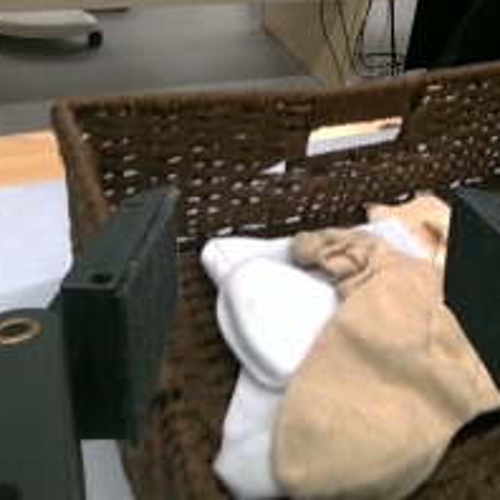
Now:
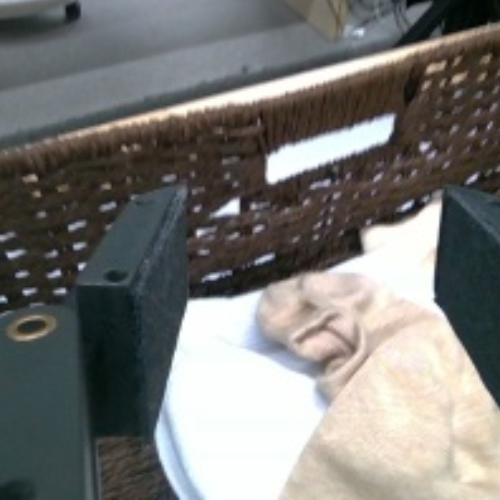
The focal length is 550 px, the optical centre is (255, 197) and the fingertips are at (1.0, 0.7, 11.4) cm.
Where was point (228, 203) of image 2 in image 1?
[277, 163]
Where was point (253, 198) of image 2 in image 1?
[295, 163]
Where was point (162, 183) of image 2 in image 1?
[236, 139]
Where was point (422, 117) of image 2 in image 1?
[422, 123]
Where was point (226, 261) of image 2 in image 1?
[268, 211]
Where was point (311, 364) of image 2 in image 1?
[332, 278]
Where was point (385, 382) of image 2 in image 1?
[384, 290]
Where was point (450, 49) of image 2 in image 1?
[446, 74]
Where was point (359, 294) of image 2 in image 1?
[368, 240]
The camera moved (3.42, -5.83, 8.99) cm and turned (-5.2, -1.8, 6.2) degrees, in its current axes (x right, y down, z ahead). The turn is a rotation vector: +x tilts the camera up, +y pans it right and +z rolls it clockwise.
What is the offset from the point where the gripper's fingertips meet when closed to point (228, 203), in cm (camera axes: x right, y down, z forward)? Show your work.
In image 1: (277, 163)
Lens distortion: small
Without the rotation = (277, 163) rotated by (5.2, 1.8, -6.2) degrees = (288, 109)
Disparity in y = 109 - 203 = -94 px
Pixels from centre = 109 - 197 = -88 px
Depth = (focal length · move down - pixels from centre · move ahead) / disparity = (550 · (-5.83) - (-88) · 8.99) / (-94) = (-3206.5 - (-791.12)) / (-94) = -2415.38 / (-94) = 25.7 cm
Right of the camera = (x - centre x) · depth / focal length = (228 - 255) · 25.7 / 550 = -1.3 cm
Down from the camera = (y - centre y) · depth / focal length = (203 - 197) · 25.7 / 550 = 0.3 cm
From the fingertips = (right, down, depth) - fingertips = (-1.3, 0.3, 25.7) - (1.0, 0.7, 11.4) = (-2.3, -0.4, 14.3) cm
Between the fingers? no
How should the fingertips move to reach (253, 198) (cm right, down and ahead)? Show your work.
In image 1: (295, 163)
Lens distortion: small
Without the rotation = (295, 163) rotated by (5.2, 1.8, -6.2) degrees = (306, 107)
Disparity in y = 107 - 198 = -91 px
Pixels from centre = 107 - 197 = -90 px
Depth = (focal length · move down - pixels from centre · move ahead) / disparity = (550 · (-5.83) - (-90) · 8.99) / (-91) = (-3206.5 - (-809.1)) / (-91) = -2397.4 / (-91) = 26.3 cm
Right of the camera = (x - centre x) · depth / focal length = (253 - 255) · 26.3 / 550 = -0.1 cm
Down from the camera = (y - centre y) · depth / focal length = (198 - 197) · 26.3 / 550 = 0.0 cm
From the fingertips = (right, down, depth) - fingertips = (-0.1, 0.0, 26.3) - (1.0, 0.7, 11.4) = (-1.1, -0.7, 14.9) cm
Between the fingers? no
